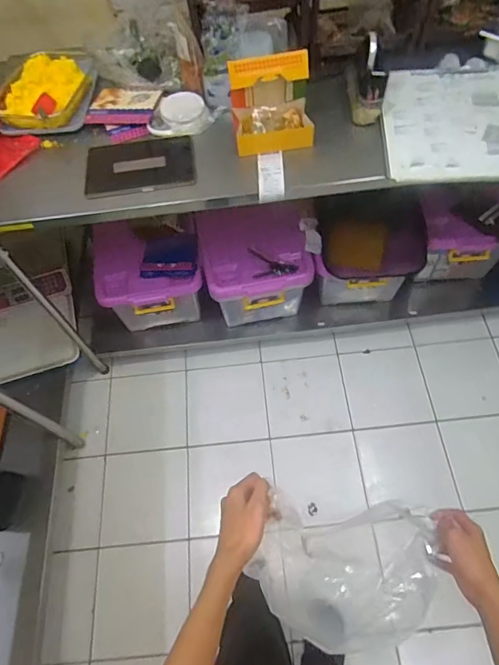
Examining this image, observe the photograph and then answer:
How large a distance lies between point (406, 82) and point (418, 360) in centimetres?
97.9

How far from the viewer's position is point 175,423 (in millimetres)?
1573

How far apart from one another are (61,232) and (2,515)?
91.4 centimetres

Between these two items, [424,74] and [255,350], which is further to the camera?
[255,350]

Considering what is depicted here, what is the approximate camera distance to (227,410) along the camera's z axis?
159.4cm

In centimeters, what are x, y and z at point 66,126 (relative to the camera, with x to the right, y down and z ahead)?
(-45.7, -51.4, 106.0)

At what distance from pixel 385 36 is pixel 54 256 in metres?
1.19

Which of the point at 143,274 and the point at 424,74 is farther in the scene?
the point at 143,274

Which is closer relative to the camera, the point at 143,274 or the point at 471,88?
the point at 471,88

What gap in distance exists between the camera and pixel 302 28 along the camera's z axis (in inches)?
40.91

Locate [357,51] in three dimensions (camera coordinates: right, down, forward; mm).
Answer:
(262, -680, 1027)

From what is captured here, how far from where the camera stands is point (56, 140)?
3.485ft

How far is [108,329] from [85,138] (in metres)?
0.69

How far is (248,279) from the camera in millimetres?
1393

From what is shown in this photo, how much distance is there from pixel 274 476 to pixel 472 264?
1.02 metres

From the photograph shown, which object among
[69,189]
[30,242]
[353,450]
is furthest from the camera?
[353,450]

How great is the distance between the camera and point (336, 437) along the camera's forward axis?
1.51 meters

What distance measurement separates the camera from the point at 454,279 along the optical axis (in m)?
1.57

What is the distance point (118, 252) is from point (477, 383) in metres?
1.38

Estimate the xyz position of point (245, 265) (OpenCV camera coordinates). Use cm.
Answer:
(-1.3, -22.0, 138.6)

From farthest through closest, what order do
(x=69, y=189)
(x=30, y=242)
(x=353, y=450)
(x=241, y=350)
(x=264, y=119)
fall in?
1. (x=241, y=350)
2. (x=353, y=450)
3. (x=30, y=242)
4. (x=69, y=189)
5. (x=264, y=119)

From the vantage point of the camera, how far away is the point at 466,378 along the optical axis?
158.4 centimetres

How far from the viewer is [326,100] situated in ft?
3.58
